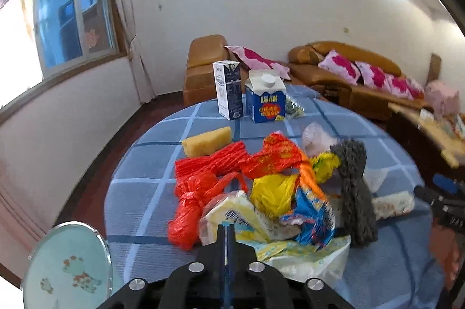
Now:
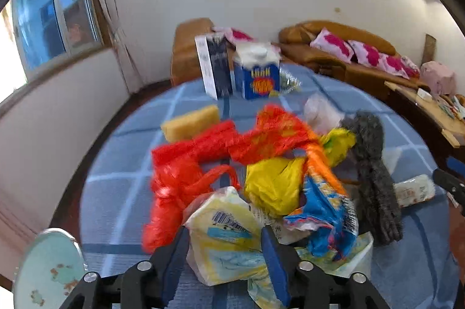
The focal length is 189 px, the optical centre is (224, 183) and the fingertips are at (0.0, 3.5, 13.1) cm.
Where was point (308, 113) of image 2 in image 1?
[304, 139]
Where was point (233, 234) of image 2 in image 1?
[240, 227]
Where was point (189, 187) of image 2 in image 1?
[207, 191]
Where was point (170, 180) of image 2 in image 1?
[194, 186]
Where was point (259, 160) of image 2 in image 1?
[263, 175]
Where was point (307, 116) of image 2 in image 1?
[303, 141]
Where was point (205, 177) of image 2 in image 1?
[220, 182]
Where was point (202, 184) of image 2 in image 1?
[218, 188]
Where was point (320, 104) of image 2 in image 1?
[315, 132]
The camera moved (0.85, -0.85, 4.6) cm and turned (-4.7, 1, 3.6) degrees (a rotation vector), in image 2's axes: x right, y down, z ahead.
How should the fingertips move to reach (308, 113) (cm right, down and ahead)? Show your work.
In image 1: (304, 139)
Lens distortion: too large to triangulate
Depth ≈ 17.5 cm
Right of the camera ≈ 8.8 cm
Down from the camera ≈ -7.4 cm
Offset = (right, down, depth) - fingertips = (8.8, -7.4, 17.5) - (0.0, 3.5, 13.1) = (8.8, -10.9, 4.4) cm
Between the fingers? no
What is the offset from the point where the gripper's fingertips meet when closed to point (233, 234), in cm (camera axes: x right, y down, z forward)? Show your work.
In image 1: (240, 227)
Lens distortion: small
With the camera's turn undone = (240, 227) rotated by (4.7, -1, -3.6) degrees = (239, 210)
Shift in y = 210 - 234 = -24 px
Pixels from centre = 210 - 183 = 27 px
Depth = (focal length × move down - pixels from centre × move ahead) / shift = (189 × (-0.85) - 27 × 4.6) / (-24) = (-160.65 - 124.2) / (-24) = -284.85 / (-24) = 11.9 cm
Right of the camera = (x - centre x) × depth / focal length = (233 - 224) × 11.9 / 189 = 0.6 cm
Down from the camera = (y - centre y) × depth / focal length = (234 - 183) × 11.9 / 189 = 3.2 cm
Offset = (right, down, depth) - fingertips = (0.6, 3.2, 11.9) - (0.0, 3.5, 13.1) = (0.6, -0.3, -1.2) cm
Between the fingers? yes
